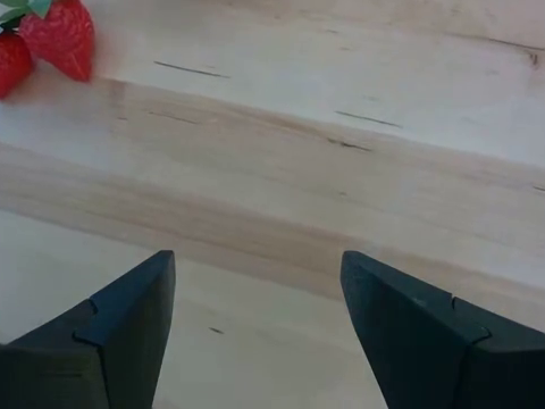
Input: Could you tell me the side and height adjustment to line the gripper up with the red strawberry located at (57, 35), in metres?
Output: left: 0.092, up: 0.070
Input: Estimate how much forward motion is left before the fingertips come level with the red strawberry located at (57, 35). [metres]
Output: 0.089
